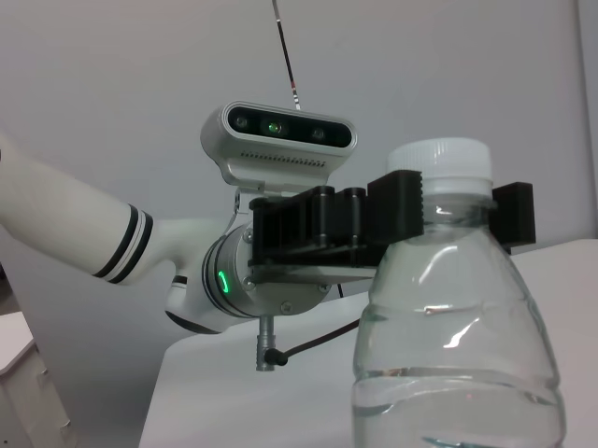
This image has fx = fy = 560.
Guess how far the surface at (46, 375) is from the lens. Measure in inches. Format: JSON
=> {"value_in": 58.5}
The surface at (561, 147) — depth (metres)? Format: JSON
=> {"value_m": 0.736}
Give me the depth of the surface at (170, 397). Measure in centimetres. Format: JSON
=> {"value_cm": 62.1}
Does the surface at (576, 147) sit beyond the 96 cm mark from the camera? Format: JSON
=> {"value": false}
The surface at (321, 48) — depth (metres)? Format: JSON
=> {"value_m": 0.681}
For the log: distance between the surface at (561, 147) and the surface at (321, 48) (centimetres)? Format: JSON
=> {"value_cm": 33.4}
